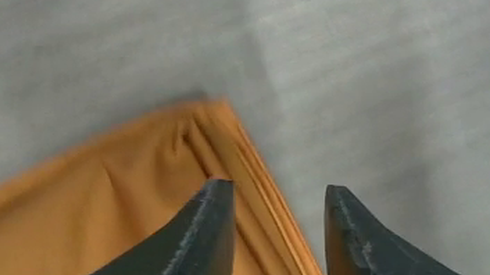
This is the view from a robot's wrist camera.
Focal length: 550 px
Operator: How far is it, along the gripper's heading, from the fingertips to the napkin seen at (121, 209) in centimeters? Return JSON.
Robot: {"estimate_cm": 2}
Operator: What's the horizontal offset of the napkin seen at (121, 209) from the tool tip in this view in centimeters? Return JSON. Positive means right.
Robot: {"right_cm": -6}
